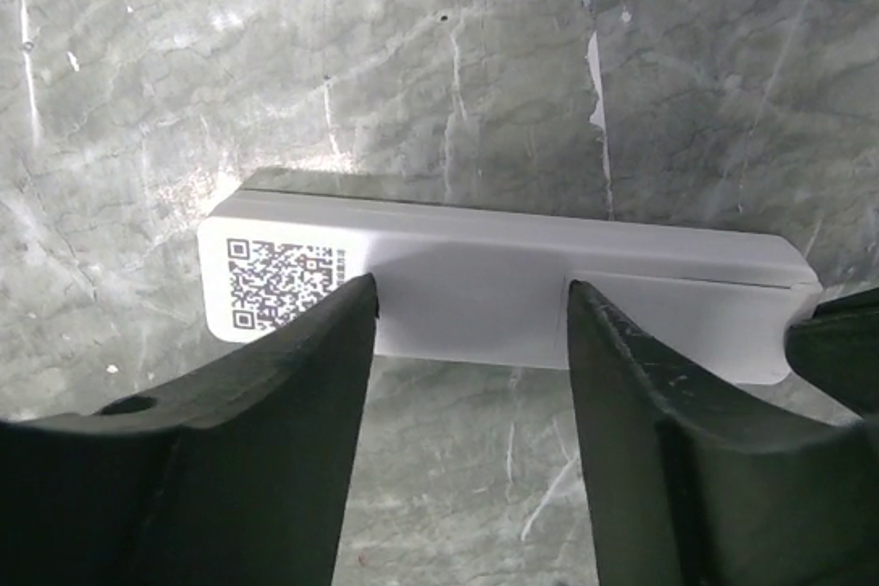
Please say distance from gripper finger tip until the white bar-shaped remote control at column 677, row 304. Answer: 2.0 inches
Please say distance from gripper finger tip until the QR sticker at column 281, row 283. Answer: 1.8 inches
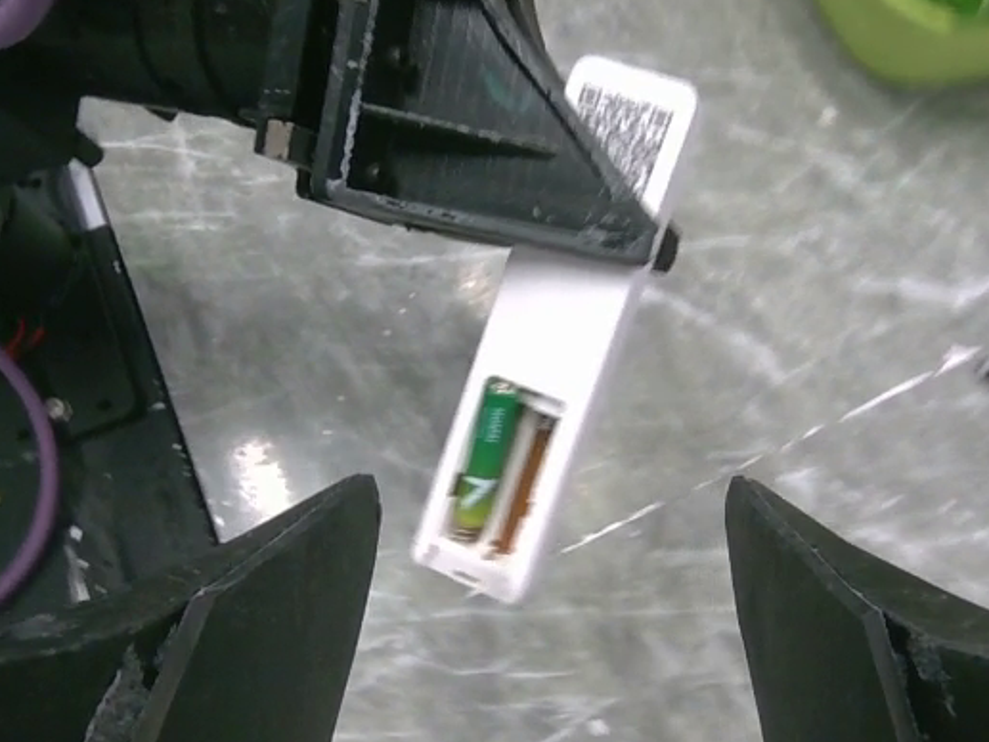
Please say distance from gripper finger tip until the remote control at column 571, row 360. Answer: 2.4 inches
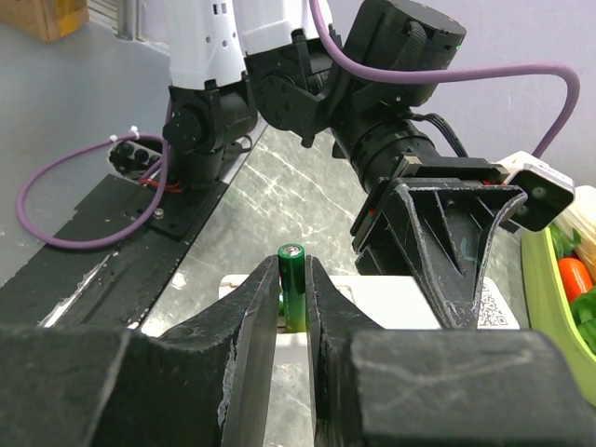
Please say distance from gripper finger tip until the batteries at column 293, row 265. Answer: 0.3 inches
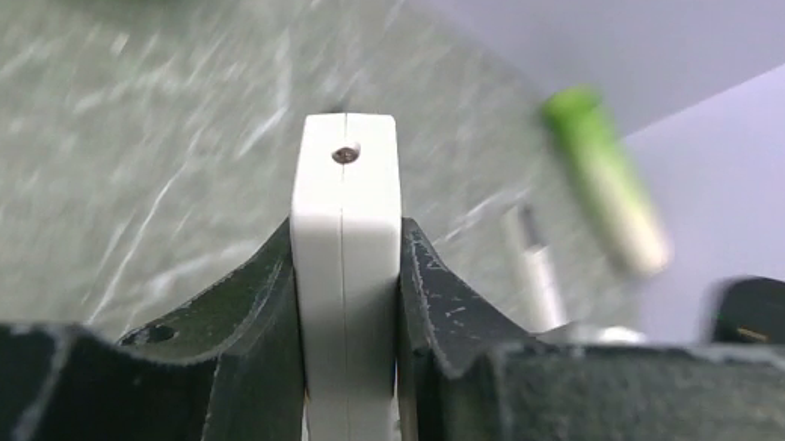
Please say distance from gripper finger tip until the remote control at column 343, row 178. Answer: 1.7 inches
